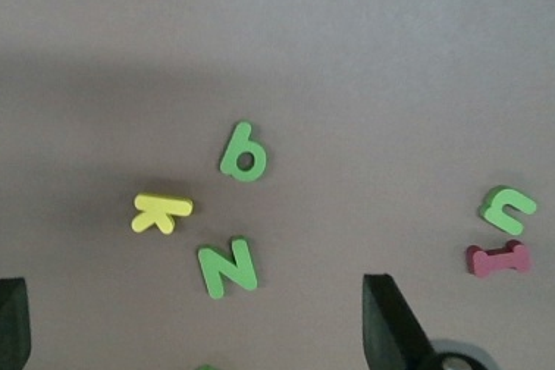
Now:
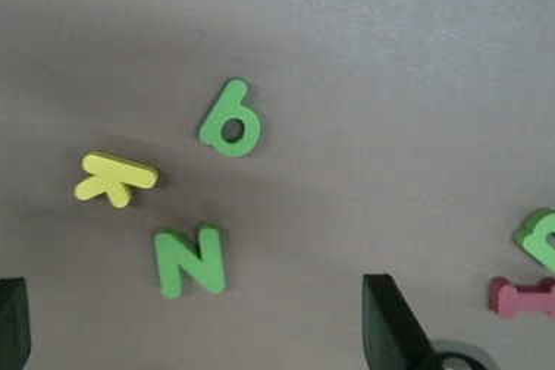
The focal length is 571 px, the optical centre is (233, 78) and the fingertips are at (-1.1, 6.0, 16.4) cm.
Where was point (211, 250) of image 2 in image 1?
[243, 257]
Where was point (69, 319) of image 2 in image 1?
[139, 325]
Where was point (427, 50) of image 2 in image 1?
[388, 76]
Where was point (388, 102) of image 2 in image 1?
[363, 121]
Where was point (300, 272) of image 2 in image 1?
[315, 265]
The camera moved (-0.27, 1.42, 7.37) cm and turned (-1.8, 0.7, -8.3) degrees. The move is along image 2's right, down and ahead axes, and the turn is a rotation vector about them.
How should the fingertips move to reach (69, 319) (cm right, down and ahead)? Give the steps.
In image 1: (139, 325)
Lens distortion: small
Corrected for the turn = (139, 325) rotated by (1.8, -0.7, 8.3) degrees = (100, 288)
Shift in x = 100 - 69 = 31 px
Pixels from centre = 100 - 233 = -133 px
Depth = (focal length * move right - pixels from centre * move ahead) / shift = (571 * (-0.27) - (-133) * 7.37) / 31 = (-154.17 - (-980.21)) / 31 = 826.04 / 31 = 26.6 cm
Right of the camera = (x - centre x) * depth / focal length = (69 - 233) * 26.6 / 571 = -7.6 cm
Down from the camera = (y - centre y) * depth / focal length = (319 - 78) * 26.6 / 571 = 11.2 cm
From the fingertips = (right, down, depth) - fingertips = (-7.6, 11.2, 26.6) - (-1.1, 6.0, 16.4) = (-6.5, 5.2, 10.2) cm
Is that point where the fingertips would close? no
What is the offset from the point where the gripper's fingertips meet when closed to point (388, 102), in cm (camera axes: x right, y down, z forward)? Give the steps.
In image 1: (363, 121)
Lens distortion: small
Corrected for the turn = (363, 121) rotated by (1.8, -0.7, 8.3) degrees = (349, 121)
Shift in x = 349 - 388 = -39 px
Pixels from centre = 349 - 233 = 116 px
Depth = (focal length * move right - pixels from centre * move ahead) / shift = (571 * (-0.27) - 116 * 7.37) / (-39) = (-154.17 - 854.92) / (-39) = -1009.09 / (-39) = 25.9 cm
Right of the camera = (x - centre x) * depth / focal length = (388 - 233) * 25.9 / 571 = 7.0 cm
Down from the camera = (y - centre y) * depth / focal length = (102 - 78) * 25.9 / 571 = 1.1 cm
From the fingertips = (right, down, depth) - fingertips = (7.0, 1.1, 25.9) - (-1.1, 6.0, 16.4) = (8.1, -4.9, 9.5) cm
Is that point where the fingertips would close? no
